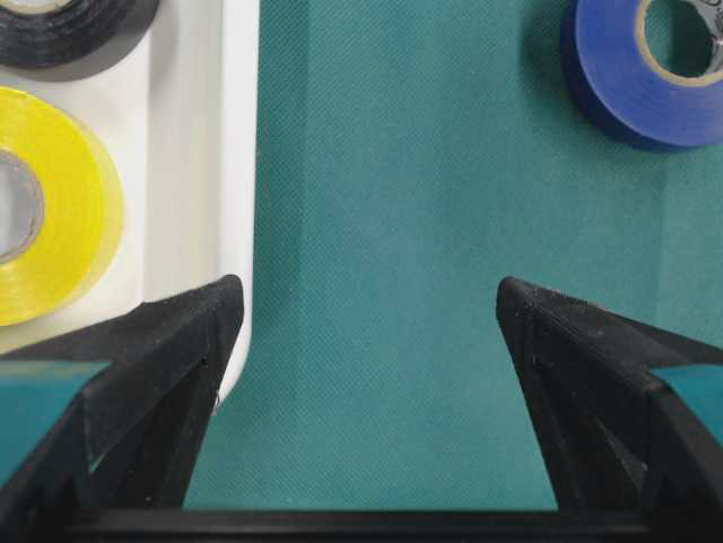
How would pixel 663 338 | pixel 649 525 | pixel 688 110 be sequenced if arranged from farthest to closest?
pixel 688 110 → pixel 663 338 → pixel 649 525

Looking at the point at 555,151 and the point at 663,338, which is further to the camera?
the point at 555,151

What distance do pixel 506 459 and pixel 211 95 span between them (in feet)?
0.517

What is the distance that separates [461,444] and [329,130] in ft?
0.377

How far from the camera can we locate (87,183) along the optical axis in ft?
0.727

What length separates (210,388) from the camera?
0.147 meters

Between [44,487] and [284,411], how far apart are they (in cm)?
15.6

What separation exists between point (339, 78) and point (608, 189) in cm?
9.9

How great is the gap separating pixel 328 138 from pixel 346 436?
0.100 m

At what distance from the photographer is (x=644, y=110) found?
226 millimetres

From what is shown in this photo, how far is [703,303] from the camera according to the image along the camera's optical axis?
0.805ft

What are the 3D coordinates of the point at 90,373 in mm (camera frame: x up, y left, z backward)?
(-15, 37, -101)

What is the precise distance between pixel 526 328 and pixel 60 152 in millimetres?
154

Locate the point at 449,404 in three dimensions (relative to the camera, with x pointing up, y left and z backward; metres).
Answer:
(-0.046, -0.033, -0.243)

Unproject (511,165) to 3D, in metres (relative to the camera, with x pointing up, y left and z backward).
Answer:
(0.034, -0.055, -0.244)

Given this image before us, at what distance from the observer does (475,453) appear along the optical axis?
0.244 meters

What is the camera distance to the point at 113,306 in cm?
24.0

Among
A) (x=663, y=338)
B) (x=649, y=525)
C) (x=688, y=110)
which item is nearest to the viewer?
(x=649, y=525)

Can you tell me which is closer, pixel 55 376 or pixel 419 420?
pixel 55 376

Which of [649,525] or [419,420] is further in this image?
[419,420]

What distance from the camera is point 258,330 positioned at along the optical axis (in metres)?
0.242

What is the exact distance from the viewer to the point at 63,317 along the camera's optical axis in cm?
23.9

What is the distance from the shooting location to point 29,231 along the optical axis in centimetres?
22.1
